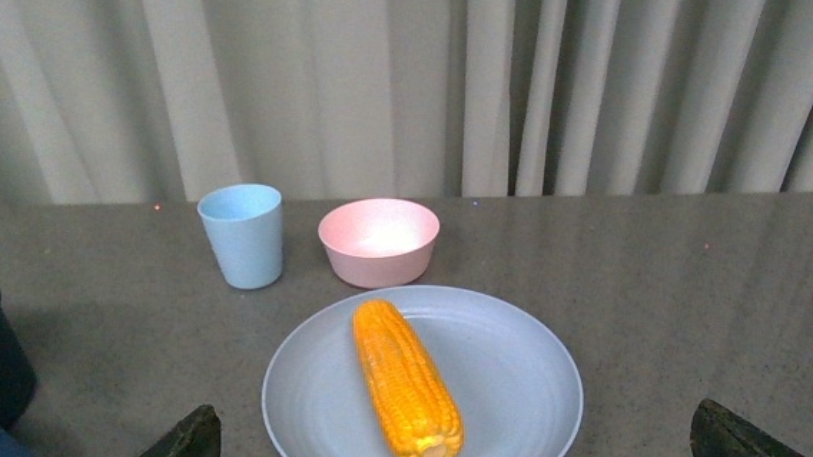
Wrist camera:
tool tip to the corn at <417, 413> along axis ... 19 centimetres
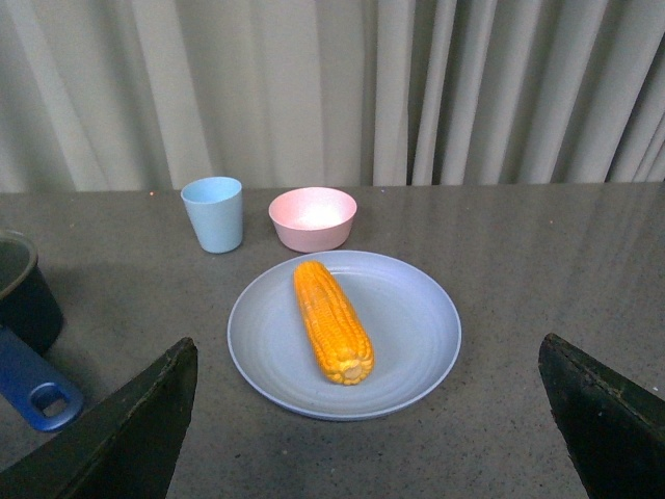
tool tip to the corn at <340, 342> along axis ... 19 centimetres
